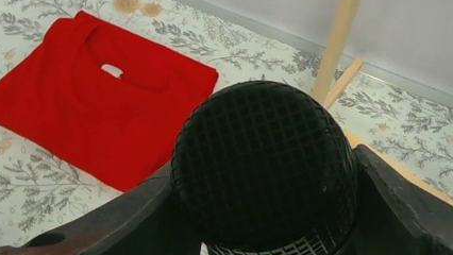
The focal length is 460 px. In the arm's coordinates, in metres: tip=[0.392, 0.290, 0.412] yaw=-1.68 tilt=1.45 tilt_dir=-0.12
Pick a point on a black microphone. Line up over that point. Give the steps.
Black microphone: at (264, 163)
Going straight down, the gripper lands at: (277, 155)
Offset right in the image ≈ -0.005 m
Offset up in the image ≈ -0.018 m
Image right, in the arm's axes = (cos(yaw), sin(yaw)) = (cos(-1.68), sin(-1.68)) = (-0.109, -0.994)
Image up, in the arm's axes = (-sin(yaw), cos(yaw)) = (0.994, -0.109)
Move = offset right × image right + offset up × image up = -0.005 × (-0.109, -0.994) + (-0.018) × (0.994, -0.109) = (-0.017, 0.007) m
Target = tip + move = (0.392, 0.290) + (-0.017, 0.007) = (0.375, 0.297) m
Distance to move = √((-0.017)² + 0.007²) = 0.018 m
Lined up already (within 0.02 m)? 0.018 < 0.02, so yes
